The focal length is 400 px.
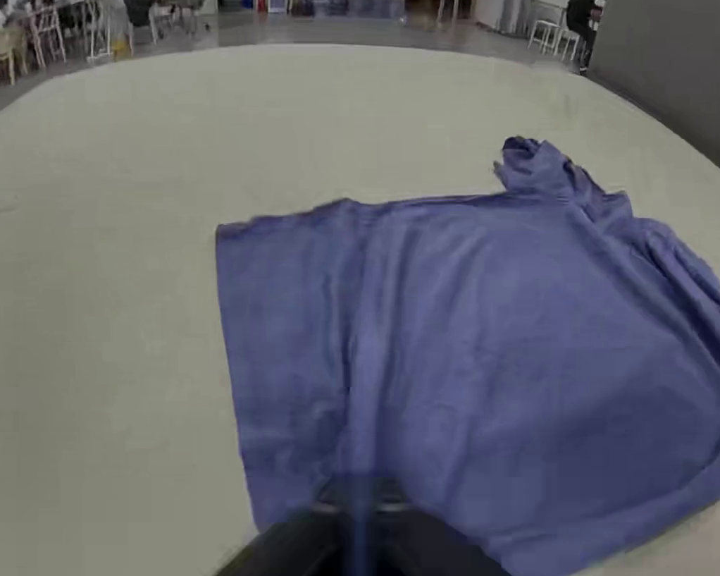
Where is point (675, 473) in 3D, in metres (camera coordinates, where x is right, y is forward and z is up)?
(0.194, 0.179, -0.112)

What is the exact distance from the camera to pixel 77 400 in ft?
0.807

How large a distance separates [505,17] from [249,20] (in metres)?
3.930

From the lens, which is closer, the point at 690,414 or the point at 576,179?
the point at 690,414

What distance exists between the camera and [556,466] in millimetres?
191

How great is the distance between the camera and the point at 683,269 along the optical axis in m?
0.374

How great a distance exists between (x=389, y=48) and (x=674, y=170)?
0.871 m

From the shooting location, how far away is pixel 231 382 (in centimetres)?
27.2

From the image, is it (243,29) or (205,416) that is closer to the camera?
(205,416)

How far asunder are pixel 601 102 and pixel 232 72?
1026mm

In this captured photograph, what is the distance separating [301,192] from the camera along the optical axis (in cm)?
45.9

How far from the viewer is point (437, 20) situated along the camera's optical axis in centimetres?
563.2

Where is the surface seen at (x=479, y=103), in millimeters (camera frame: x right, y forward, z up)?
(253, 771, 392)

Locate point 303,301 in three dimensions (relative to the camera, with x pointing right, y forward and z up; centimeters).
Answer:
(-4.6, 32.7, -1.1)

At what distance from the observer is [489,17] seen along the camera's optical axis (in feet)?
18.003

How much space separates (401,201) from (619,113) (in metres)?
0.920

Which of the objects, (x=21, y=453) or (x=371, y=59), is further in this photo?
(x=371, y=59)

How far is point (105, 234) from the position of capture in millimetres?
387

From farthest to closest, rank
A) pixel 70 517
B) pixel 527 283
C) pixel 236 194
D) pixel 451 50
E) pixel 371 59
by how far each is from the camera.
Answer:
pixel 451 50 > pixel 371 59 > pixel 236 194 > pixel 527 283 > pixel 70 517

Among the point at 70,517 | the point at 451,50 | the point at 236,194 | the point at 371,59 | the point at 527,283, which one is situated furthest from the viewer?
the point at 451,50

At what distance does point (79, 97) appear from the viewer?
2.544ft

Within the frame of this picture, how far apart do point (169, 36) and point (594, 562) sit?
5.655 meters

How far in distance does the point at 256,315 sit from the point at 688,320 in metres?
0.432
